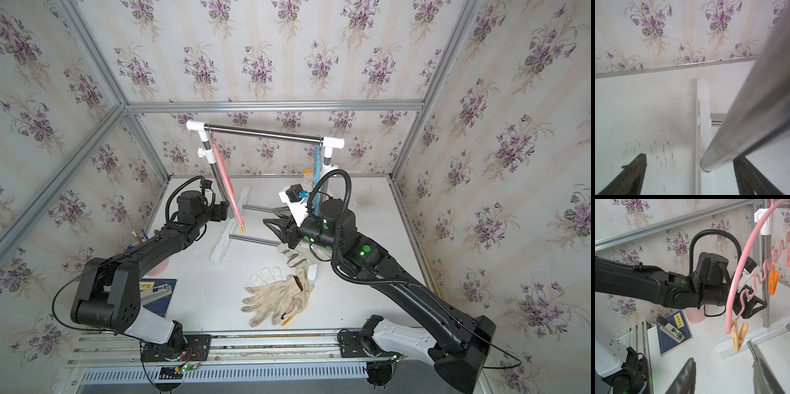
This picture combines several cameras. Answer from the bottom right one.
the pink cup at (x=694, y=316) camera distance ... 637 millimeters
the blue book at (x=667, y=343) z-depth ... 619 millimeters
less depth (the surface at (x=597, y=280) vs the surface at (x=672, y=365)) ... the surface at (x=597, y=280)
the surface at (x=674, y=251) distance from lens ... 681 millimeters
